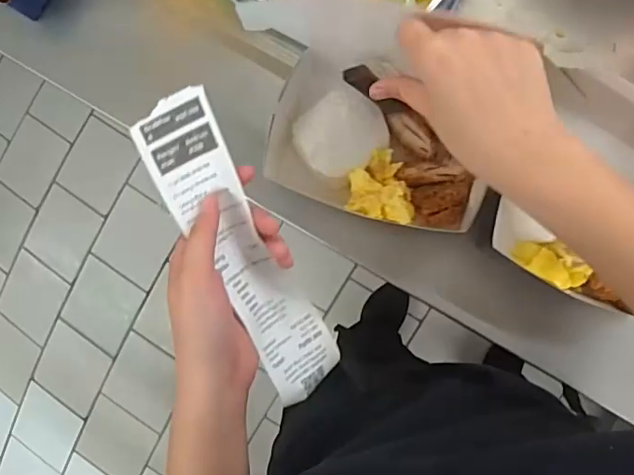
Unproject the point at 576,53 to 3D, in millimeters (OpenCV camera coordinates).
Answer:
(249, -187, 503)

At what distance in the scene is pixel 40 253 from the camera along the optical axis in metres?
1.37

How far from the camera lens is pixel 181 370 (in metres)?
0.34

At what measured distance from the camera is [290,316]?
0.39 m

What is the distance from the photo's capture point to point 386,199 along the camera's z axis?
475mm

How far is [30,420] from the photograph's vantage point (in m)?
1.36

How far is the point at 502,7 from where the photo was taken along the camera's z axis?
52.4 centimetres

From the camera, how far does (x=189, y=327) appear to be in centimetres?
33.6

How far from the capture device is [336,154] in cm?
47.7

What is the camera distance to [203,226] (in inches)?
13.93
